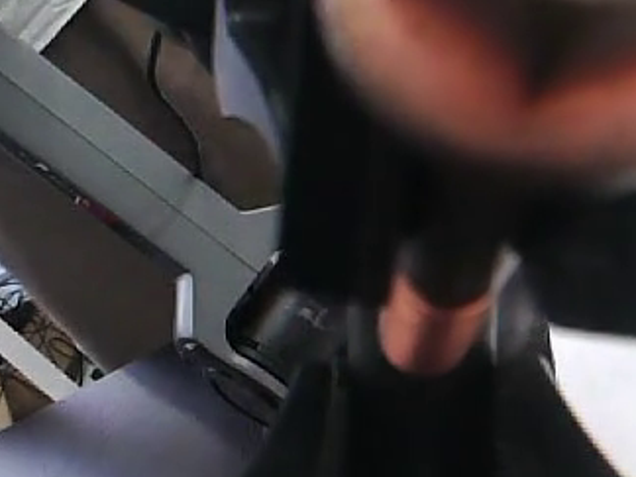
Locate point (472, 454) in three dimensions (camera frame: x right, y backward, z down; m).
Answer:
(0.017, -0.105, 0.023)

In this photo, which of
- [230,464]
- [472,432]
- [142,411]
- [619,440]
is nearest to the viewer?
[472,432]

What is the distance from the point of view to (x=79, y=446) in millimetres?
895

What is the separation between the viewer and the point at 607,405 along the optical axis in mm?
527

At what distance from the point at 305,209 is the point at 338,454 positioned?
0.080 feet

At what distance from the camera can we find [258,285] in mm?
486

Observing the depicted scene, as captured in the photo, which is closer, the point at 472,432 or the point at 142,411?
the point at 472,432

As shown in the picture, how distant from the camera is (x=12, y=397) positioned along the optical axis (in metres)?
2.733

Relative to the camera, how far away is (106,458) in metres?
0.846

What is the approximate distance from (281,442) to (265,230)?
388 millimetres

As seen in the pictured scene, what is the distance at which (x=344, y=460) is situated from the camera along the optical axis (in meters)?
0.099

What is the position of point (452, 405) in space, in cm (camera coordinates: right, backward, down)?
(1.4, -10.5, 1.8)

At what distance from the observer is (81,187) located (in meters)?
0.458

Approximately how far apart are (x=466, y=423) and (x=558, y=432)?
0.011m

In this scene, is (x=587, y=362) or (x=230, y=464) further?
(x=230, y=464)

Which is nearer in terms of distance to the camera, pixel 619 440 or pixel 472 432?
pixel 472 432

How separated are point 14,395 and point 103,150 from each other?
2.421 meters

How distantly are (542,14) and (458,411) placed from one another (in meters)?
0.054

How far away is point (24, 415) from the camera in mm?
2631

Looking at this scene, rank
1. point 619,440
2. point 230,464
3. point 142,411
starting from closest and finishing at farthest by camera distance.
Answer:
point 619,440, point 230,464, point 142,411

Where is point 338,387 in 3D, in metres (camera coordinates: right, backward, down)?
(0.002, -0.111, 0.017)

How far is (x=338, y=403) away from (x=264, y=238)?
1.245ft

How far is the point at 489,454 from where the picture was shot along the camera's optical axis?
3.99 inches
